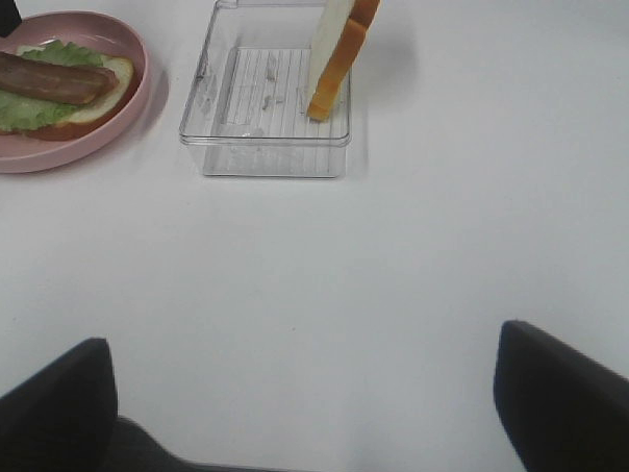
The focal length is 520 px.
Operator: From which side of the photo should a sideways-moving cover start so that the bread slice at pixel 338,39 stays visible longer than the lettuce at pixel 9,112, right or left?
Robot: left
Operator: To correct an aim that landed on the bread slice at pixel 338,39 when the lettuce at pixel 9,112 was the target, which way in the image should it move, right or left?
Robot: left
